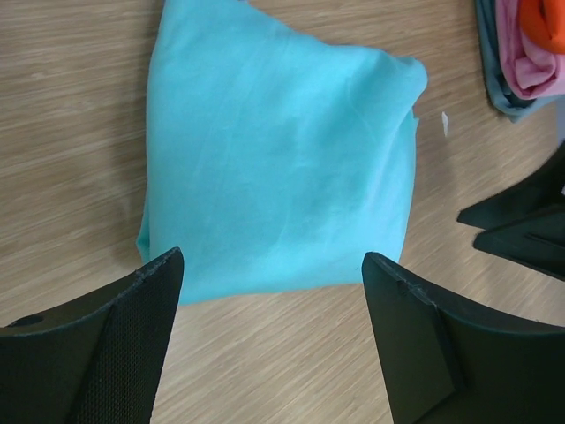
how far r the fingers from the teal cloth @ <281, 132>
Answer in centimetres. Digits only. 11.8
